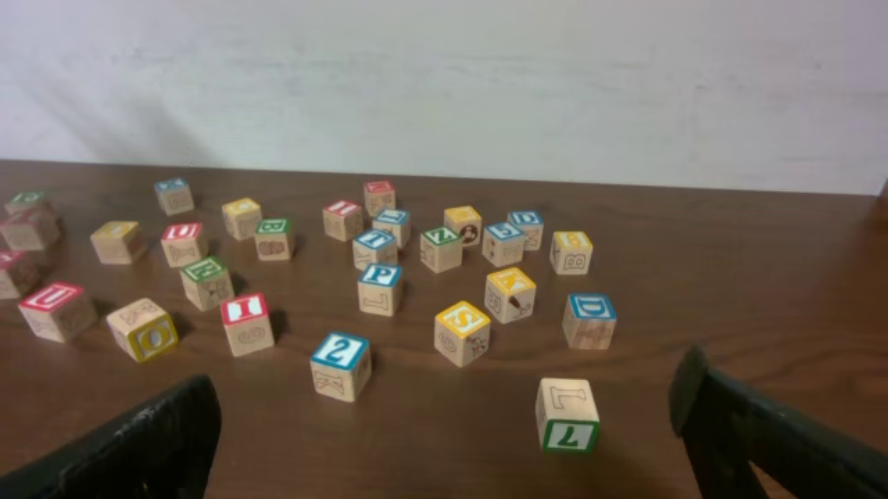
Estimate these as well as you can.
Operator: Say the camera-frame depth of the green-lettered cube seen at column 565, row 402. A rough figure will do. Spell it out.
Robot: Twenty-six centimetres.
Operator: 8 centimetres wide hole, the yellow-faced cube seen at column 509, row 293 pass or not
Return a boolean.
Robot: True
